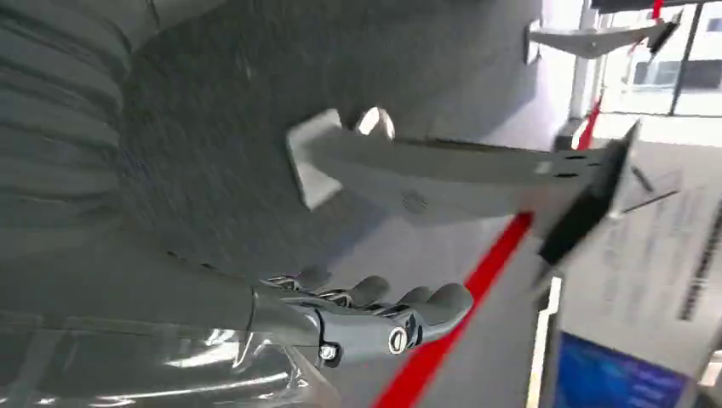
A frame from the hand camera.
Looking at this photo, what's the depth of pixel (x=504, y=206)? 98.7 cm
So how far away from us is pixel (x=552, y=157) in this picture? 92.0 cm
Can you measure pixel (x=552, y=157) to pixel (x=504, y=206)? 17.1 cm
